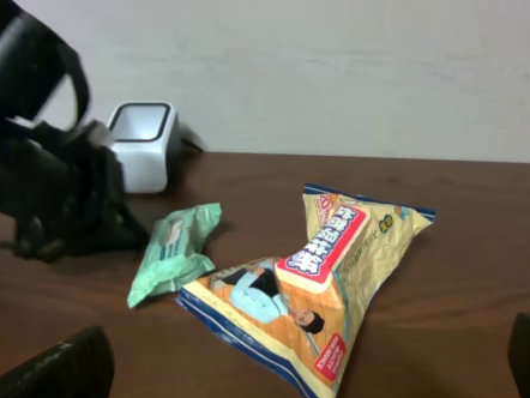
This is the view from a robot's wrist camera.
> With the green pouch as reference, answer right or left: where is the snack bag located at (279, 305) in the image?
right
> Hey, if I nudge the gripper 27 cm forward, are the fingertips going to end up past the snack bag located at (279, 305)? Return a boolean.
true
